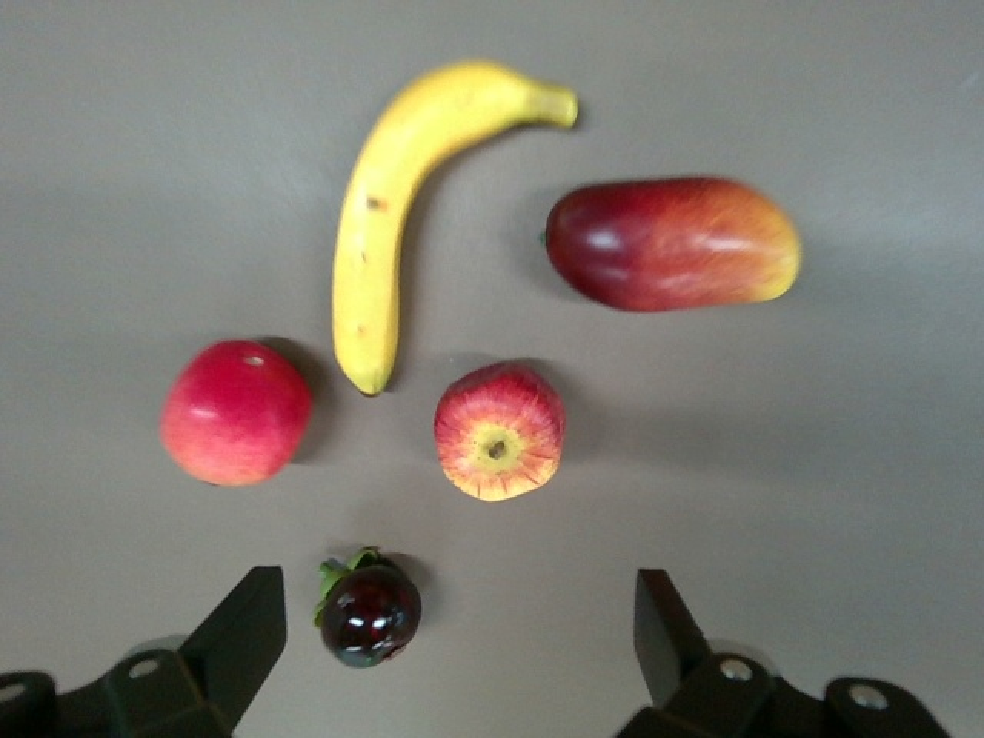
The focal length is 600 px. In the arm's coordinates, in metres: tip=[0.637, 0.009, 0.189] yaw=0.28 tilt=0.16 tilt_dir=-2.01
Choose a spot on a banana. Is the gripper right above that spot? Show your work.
Banana: pixel (463, 103)
Spot straight below the gripper: (504, 446)
Gap right in the image ≈ -0.020 m
Gap up in the image ≈ 0.164 m
Image right, in the arm's axes = (cos(yaw), sin(yaw)) = (cos(0.28), sin(0.28)) = (0.961, 0.276)
Image up, in the arm's axes = (-sin(yaw), cos(yaw)) = (-0.276, 0.961)
Move = gap right * image right + gap up * image up = -0.020 * (0.961, 0.276) + 0.164 * (-0.276, 0.961) = (-0.064, 0.152) m
New position = tip + move = (0.637, 0.009) + (-0.064, 0.152) = (0.573, 0.161) m
Length of the move = sqrt((-0.064)^2 + 0.152^2) = 0.165 m
Lined up (within 0.02 m)? 0.165 >= 0.02, so no
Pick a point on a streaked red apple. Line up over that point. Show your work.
Streaked red apple: pixel (500, 418)
Spot straight below the gripper: (504, 446)
Gap right in the image ≈ -0.001 m
Gap up in the image ≈ 0.014 m
Image right, in the arm's axes = (cos(yaw), sin(yaw)) = (cos(0.28), sin(0.28)) = (0.961, 0.276)
Image up, in the arm's axes = (-sin(yaw), cos(yaw)) = (-0.276, 0.961)
Move = gap right * image right + gap up * image up = -0.001 * (0.961, 0.276) + 0.014 * (-0.276, 0.961) = (-0.005, 0.013) m
New position = tip + move = (0.637, 0.009) + (-0.005, 0.013) = (0.632, 0.022) m
Length of the move = sqrt((-0.005)^2 + 0.013^2) = 0.014 m
Lined up before the move (within 0.02 m)? 0.014 < 0.02, so yes
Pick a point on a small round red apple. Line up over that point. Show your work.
Small round red apple: pixel (237, 406)
Spot straight below the gripper: (504, 446)
Gap right in the image ≈ -0.136 m
Gap up in the image ≈ 0.018 m
Image right, in the arm's axes = (cos(yaw), sin(yaw)) = (cos(0.28), sin(0.28)) = (0.961, 0.276)
Image up, in the arm's axes = (-sin(yaw), cos(yaw)) = (-0.276, 0.961)
Move = gap right * image right + gap up * image up = -0.136 * (0.961, 0.276) + 0.018 * (-0.276, 0.961) = (-0.136, -0.020) m
New position = tip + move = (0.637, 0.009) + (-0.136, -0.020) = (0.501, -0.011) m
Length of the move = sqrt((-0.136)^2 + (-0.020)^2) = 0.137 m
Lined up before the move (within 0.02 m)? 0.137 >= 0.02, so no
